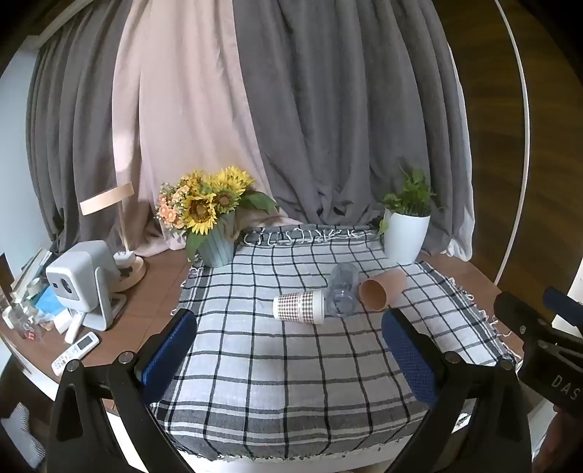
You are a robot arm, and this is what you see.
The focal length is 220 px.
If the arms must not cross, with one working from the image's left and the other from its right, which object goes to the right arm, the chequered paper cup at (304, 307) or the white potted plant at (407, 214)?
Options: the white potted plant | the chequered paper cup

the white potted plant

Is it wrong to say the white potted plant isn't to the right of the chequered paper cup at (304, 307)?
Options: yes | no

yes

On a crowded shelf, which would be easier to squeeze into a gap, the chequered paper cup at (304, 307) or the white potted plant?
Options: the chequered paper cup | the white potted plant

the chequered paper cup

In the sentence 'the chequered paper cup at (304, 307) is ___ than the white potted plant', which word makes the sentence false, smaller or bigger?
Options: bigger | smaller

bigger

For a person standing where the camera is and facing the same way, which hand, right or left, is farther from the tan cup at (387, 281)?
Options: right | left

left

